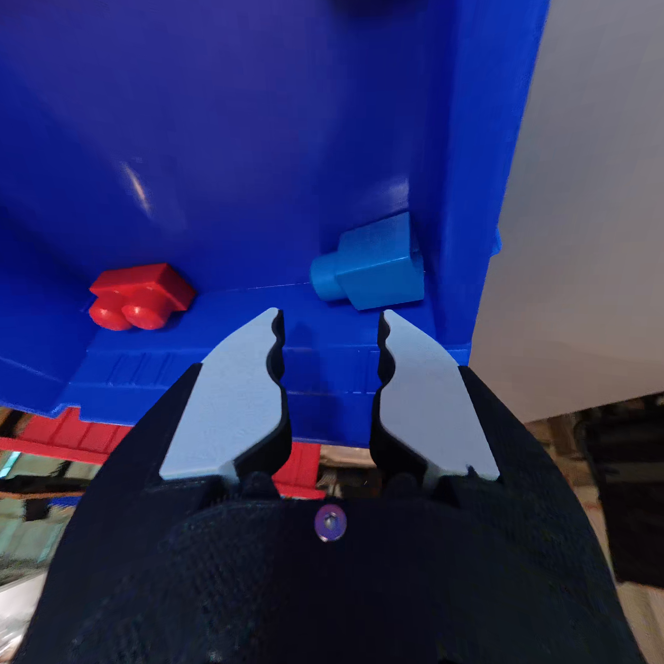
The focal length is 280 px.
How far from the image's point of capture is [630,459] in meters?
1.179

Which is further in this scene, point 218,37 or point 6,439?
point 6,439

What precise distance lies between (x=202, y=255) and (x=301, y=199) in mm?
84

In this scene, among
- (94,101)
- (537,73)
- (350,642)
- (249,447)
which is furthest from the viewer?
(94,101)

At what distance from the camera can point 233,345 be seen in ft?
0.330

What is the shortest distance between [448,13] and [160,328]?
226 mm

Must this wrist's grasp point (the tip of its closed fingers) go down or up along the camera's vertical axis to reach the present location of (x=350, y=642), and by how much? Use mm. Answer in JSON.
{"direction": "down", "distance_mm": 51}

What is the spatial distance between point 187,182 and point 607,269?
0.224 metres

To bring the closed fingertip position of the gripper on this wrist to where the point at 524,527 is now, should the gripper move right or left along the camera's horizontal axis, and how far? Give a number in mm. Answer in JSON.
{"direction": "right", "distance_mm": 37}

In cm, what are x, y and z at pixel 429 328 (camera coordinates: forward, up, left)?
(13.9, 0.2, -4.8)

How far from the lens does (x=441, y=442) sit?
68 millimetres

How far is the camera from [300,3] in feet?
0.272

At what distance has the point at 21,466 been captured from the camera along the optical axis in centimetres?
445.8

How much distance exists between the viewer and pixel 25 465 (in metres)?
4.504

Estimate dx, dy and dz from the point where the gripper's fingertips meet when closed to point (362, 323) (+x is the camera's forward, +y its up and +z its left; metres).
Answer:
(0.010, -0.004, -0.018)

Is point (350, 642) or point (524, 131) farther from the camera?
point (524, 131)

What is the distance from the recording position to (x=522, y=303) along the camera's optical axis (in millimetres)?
182

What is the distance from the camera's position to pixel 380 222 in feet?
0.432

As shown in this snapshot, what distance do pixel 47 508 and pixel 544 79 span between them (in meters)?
3.712

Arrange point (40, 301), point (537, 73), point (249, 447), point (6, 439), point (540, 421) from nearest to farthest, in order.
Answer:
1. point (249, 447)
2. point (537, 73)
3. point (40, 301)
4. point (6, 439)
5. point (540, 421)

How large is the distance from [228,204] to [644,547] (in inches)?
70.26

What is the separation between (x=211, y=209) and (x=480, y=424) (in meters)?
0.158

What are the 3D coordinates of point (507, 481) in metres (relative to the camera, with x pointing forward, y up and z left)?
(0.060, -0.032, -0.038)

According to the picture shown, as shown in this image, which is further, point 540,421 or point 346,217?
point 540,421

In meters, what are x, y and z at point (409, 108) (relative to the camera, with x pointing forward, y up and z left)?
(0.099, 0.080, -0.028)

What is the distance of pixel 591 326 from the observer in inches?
7.49

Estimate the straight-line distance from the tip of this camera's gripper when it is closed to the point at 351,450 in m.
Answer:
0.620
